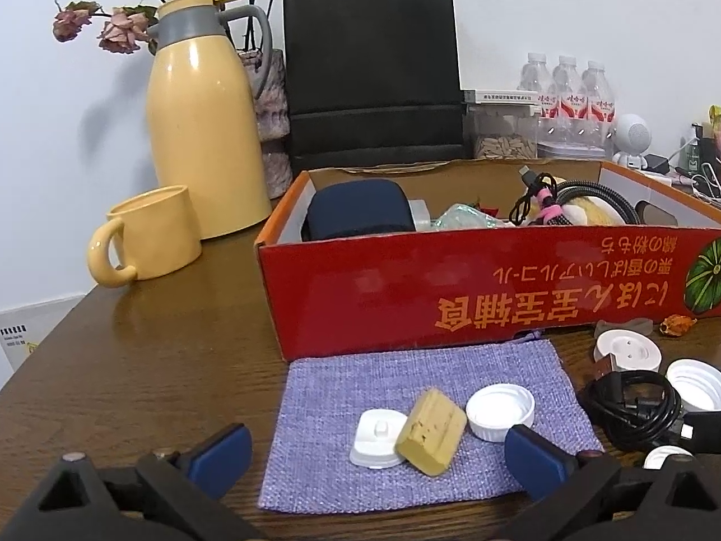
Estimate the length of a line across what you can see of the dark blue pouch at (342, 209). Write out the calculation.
Real span ~ 7.2 cm
Opposite edges: (307, 213), (408, 203)
Span in the image = sqrt((408 - 307)**2 + (213 - 203)**2) = 101 px
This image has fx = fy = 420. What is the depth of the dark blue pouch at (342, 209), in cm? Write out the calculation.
Depth = focal length * real span / span in the image = 420 * 7.2 / 101 = 29.9 cm
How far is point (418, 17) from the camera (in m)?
0.470
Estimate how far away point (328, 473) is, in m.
0.161
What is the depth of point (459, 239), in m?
0.193
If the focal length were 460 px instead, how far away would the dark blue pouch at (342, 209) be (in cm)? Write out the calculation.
Depth = focal length * real span / span in the image = 460 * 7.2 / 101 = 32.8 cm
